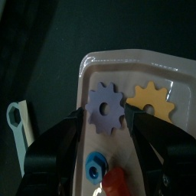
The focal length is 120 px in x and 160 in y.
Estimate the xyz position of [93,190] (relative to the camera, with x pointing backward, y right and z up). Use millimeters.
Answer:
(-176, -6, -102)

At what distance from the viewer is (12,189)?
22.4cm

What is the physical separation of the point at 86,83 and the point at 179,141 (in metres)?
0.120

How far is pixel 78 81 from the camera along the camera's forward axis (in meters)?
0.165

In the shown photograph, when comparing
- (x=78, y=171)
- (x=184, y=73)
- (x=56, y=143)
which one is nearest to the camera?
(x=56, y=143)

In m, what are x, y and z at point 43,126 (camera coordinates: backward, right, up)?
(-0.197, -0.089, -0.035)

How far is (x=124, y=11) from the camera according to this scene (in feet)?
0.503

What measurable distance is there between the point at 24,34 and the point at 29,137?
0.425 feet

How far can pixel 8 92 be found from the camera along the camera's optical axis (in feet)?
0.710

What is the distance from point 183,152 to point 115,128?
0.316 feet

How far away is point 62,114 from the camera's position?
0.186m

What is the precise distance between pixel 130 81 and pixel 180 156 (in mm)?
94

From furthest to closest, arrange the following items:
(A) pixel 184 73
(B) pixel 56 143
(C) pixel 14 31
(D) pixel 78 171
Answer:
(C) pixel 14 31 → (D) pixel 78 171 → (A) pixel 184 73 → (B) pixel 56 143

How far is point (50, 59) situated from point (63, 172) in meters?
0.136

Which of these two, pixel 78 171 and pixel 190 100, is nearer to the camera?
pixel 190 100

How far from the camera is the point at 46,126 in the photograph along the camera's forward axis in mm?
196

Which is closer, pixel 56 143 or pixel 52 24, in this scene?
pixel 56 143

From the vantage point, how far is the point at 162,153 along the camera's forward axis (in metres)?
0.075

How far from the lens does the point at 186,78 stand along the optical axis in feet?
0.436

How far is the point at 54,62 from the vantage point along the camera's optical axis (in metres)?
0.187

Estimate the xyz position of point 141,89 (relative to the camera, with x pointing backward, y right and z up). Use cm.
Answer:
(-14.5, 5.3, 0.8)

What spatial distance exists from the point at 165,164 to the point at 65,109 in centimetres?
14.5

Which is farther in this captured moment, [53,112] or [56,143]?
[53,112]
